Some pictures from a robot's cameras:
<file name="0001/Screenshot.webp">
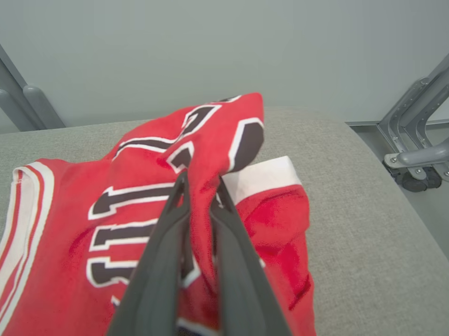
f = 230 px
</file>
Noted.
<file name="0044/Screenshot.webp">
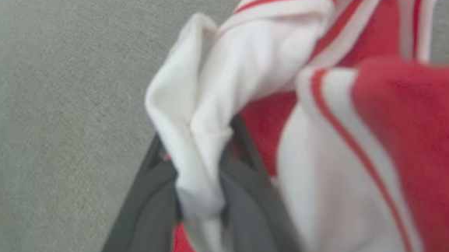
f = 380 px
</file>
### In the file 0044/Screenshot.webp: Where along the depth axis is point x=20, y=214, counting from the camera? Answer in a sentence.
Relative to the camera, point x=20, y=214 sits at a depth of 24.4 cm.

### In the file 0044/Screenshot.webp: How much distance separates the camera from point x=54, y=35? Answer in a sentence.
Point x=54, y=35 has a depth from the camera of 30.5 cm.

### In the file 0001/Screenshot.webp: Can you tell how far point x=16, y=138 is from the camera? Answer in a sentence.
Relative to the camera, point x=16, y=138 sits at a depth of 24.8 cm.

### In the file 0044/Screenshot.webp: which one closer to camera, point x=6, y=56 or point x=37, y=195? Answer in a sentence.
Between point x=6, y=56 and point x=37, y=195, the one closer to the camera is point x=37, y=195.

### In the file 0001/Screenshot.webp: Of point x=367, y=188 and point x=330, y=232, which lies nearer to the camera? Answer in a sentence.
The nearer to the camera, of point x=367, y=188 and point x=330, y=232, is point x=330, y=232.

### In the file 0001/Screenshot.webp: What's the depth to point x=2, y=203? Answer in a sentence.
The camera is separated from point x=2, y=203 by 19.0 cm.

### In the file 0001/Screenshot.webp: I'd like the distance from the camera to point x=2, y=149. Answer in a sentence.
The estimated depth of point x=2, y=149 from the camera is 23.3 cm.

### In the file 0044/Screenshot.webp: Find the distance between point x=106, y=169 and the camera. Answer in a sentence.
The distance between the lens and point x=106, y=169 is 22.4 cm.

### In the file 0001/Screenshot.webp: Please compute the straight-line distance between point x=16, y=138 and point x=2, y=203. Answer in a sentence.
Between point x=16, y=138 and point x=2, y=203, the distance is 10.0 cm.

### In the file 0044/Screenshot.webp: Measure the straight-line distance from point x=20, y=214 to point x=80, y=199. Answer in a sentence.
The estimated distance from point x=80, y=199 to point x=20, y=214 is 5.3 cm.

